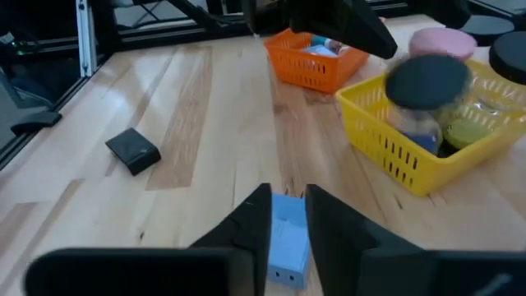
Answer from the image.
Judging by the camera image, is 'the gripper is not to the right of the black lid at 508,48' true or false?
true

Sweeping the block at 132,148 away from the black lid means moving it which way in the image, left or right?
left

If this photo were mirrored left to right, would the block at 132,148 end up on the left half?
no

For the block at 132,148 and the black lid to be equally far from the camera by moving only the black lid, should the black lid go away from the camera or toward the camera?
away from the camera

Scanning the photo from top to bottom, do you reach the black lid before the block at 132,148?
yes

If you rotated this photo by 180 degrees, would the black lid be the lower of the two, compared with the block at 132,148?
yes

